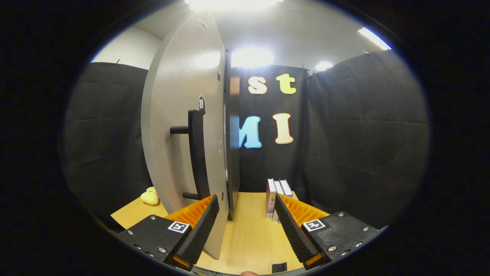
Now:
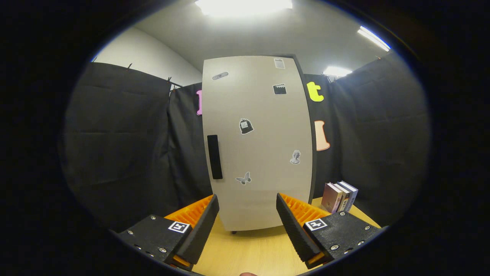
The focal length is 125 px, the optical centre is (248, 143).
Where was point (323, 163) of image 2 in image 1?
[282, 157]
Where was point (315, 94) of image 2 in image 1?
[287, 86]
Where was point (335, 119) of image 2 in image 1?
[305, 114]
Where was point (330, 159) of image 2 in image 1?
[292, 154]
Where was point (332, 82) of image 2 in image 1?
[310, 76]
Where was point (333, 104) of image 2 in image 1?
[307, 98]
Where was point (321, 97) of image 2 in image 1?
[293, 90]
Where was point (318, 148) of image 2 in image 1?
[279, 141]
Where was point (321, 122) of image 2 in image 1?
[287, 115]
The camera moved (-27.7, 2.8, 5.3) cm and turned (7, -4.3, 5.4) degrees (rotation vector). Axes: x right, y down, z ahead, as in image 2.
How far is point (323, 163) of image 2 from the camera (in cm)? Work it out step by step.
In image 1: (282, 157)
Lens distortion: too large to triangulate
Depth by eye ≈ 101.3 cm
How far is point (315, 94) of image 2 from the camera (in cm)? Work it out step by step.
In image 1: (287, 86)
Lens distortion: too large to triangulate
Depth by eye ≈ 106.9 cm
